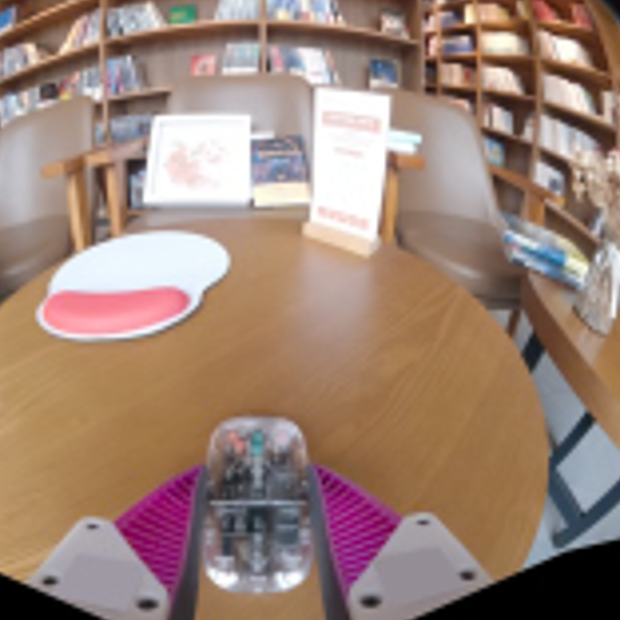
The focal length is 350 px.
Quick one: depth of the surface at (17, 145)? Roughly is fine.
779 millimeters
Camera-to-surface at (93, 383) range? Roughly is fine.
238 millimeters
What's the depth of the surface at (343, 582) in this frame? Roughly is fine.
69 millimeters
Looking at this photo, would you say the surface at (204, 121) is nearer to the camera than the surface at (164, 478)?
no
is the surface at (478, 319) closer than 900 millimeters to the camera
yes
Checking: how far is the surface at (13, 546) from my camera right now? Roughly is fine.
112 millimeters
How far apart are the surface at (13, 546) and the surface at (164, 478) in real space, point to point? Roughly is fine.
122 millimeters
